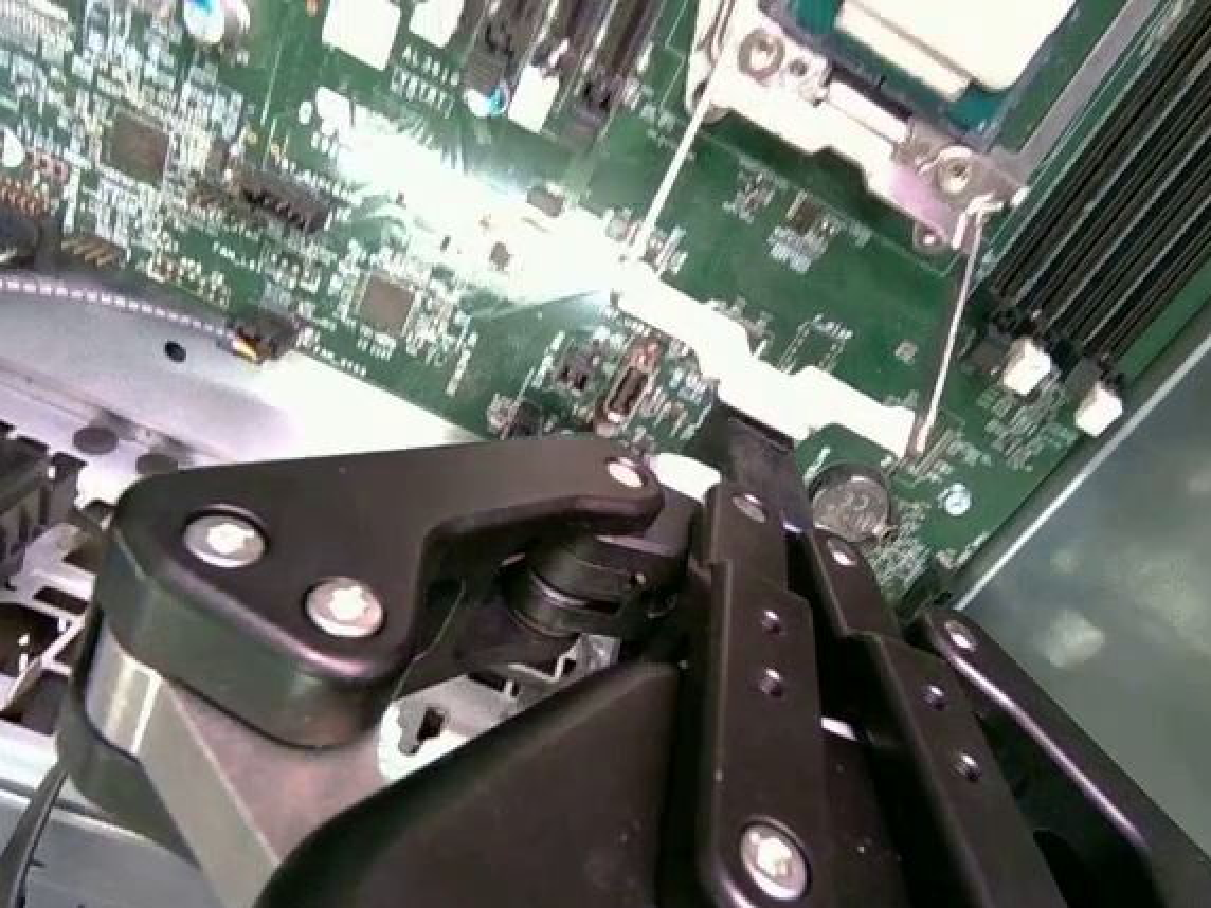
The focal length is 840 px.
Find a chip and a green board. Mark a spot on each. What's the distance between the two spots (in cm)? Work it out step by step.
Chip: at (138, 147), depth ≈ 17.7 cm
Green board: at (487, 307), depth ≈ 19.4 cm
Difference in the image plane ≈ 7.8 cm
Depth difference = 19.4 − 17.7 = 1.7 cm
Straight-line distance = √(difference in the image plane² + depth difference²) = √(7.8² + 1.7²) = 8.0 cm
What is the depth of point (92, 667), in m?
0.07
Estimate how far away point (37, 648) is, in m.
0.18
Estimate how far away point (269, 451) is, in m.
0.23
